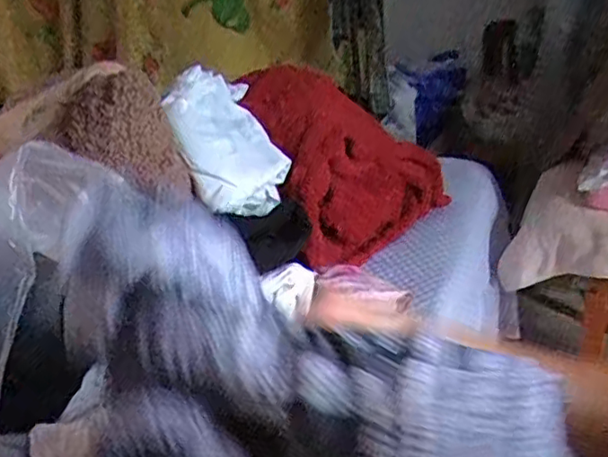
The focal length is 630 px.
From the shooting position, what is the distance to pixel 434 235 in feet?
3.819

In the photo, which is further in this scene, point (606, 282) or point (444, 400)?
point (606, 282)

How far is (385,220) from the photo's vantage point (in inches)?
42.27

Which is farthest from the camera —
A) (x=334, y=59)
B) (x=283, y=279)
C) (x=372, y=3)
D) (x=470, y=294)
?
(x=334, y=59)

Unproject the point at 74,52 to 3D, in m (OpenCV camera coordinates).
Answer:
(-0.757, -0.578, 2.081)

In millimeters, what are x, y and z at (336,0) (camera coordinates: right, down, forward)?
(83, -586, 1628)

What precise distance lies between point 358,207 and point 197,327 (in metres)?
0.766

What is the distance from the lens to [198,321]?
287 millimetres

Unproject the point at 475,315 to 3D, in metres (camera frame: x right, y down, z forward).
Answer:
(0.360, 0.182, 1.328)

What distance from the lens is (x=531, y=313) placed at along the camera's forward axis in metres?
1.305

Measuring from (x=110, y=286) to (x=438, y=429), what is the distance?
0.584 feet

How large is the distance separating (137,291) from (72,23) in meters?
1.984

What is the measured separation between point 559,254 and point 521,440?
1.028 meters

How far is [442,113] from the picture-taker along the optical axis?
5.317 ft

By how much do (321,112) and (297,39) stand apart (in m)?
0.835

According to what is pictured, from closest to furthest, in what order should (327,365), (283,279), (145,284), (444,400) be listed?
(444,400)
(327,365)
(145,284)
(283,279)

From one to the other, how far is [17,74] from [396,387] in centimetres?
221.5

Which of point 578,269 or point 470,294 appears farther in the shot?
point 470,294

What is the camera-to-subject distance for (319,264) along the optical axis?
0.906 meters

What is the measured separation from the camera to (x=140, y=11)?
6.318 feet

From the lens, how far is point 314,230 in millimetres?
894

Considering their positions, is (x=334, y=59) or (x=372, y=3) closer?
(x=372, y=3)

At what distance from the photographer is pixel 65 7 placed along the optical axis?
2018 mm
